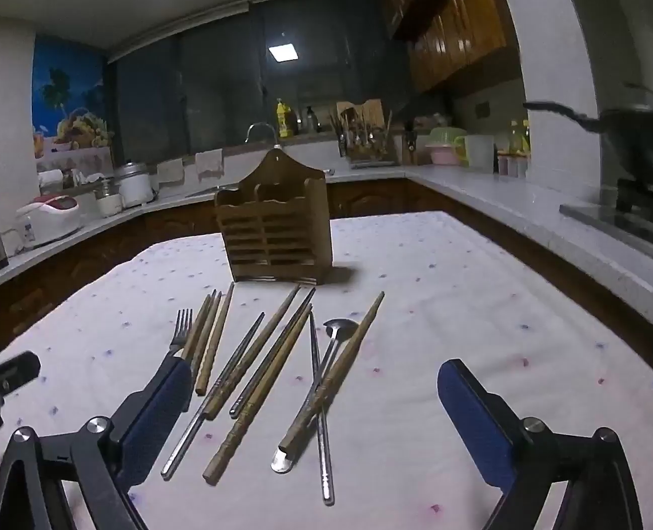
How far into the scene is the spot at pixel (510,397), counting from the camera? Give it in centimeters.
17.7 cm
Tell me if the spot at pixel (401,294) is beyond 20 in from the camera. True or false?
False
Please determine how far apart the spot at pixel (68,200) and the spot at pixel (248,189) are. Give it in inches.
47.9 in
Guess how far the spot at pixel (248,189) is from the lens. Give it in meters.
0.453 m
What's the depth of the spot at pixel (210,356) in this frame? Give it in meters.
0.267 m
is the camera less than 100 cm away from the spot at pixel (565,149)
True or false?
True
